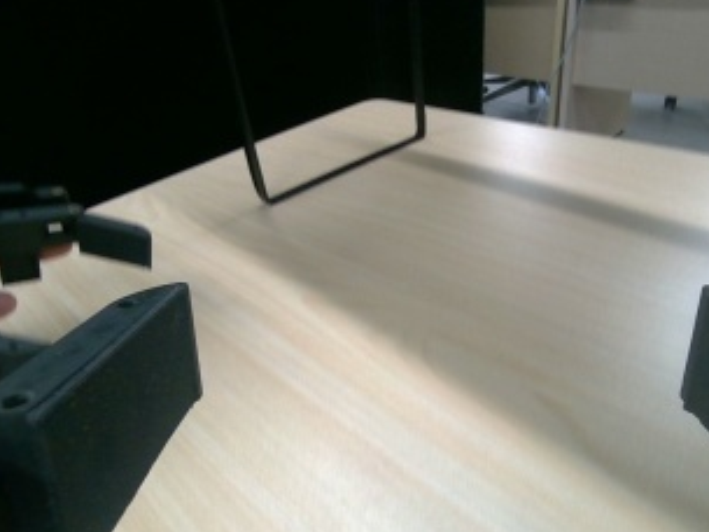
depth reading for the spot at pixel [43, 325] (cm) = 37
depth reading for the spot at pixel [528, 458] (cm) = 23
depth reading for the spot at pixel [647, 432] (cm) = 23
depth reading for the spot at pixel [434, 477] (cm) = 23
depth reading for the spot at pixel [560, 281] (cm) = 33
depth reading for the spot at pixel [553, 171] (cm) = 47
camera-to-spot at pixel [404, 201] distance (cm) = 45
